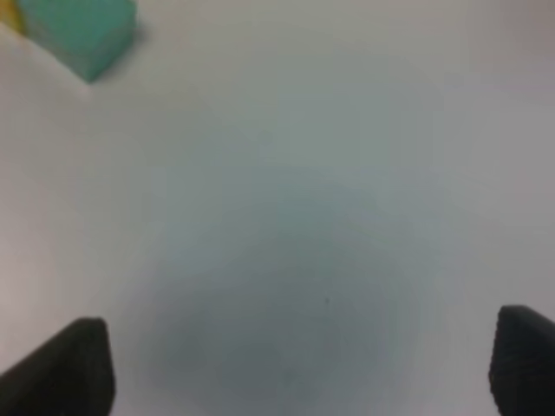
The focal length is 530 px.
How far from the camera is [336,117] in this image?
1.092 ft

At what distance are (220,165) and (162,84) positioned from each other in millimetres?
56

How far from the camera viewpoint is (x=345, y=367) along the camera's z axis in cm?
30.2

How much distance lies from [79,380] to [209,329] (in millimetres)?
179

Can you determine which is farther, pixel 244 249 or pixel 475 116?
pixel 475 116

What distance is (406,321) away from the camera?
32.0 centimetres

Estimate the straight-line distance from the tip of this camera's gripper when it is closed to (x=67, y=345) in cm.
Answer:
4.7

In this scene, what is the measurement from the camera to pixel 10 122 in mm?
270

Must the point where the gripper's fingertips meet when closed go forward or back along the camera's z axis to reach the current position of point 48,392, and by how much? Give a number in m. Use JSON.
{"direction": "back", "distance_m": 0.029}

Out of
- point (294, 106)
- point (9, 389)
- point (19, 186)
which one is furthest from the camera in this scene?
point (294, 106)

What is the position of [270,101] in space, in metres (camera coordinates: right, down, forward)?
(-0.006, -0.065, 0.320)

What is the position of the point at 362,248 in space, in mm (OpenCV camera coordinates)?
(50, 24, 319)

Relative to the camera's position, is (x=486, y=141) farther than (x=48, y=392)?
Yes

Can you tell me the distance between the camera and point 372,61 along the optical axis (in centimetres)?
35.1

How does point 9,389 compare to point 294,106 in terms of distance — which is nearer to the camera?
point 9,389

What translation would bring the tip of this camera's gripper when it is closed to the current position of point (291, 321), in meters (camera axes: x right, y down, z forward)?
(0.004, 0.033, 0.176)

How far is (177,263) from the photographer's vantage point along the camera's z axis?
28.1 centimetres

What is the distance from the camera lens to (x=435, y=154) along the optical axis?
13.84 inches

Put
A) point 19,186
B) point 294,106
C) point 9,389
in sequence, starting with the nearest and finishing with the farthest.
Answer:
point 9,389 → point 19,186 → point 294,106

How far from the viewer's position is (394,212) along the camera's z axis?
13.06 inches

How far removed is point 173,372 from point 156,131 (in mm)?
128

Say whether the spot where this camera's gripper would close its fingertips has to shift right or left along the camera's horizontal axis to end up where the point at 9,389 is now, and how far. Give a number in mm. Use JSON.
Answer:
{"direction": "left", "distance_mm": 47}

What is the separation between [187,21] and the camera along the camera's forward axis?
31.4 centimetres

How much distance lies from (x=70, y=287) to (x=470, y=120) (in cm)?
27.5

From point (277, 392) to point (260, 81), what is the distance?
0.179 m

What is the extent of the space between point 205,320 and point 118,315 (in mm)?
44

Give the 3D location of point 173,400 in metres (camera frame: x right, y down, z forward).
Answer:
(-0.053, 0.096, 0.267)
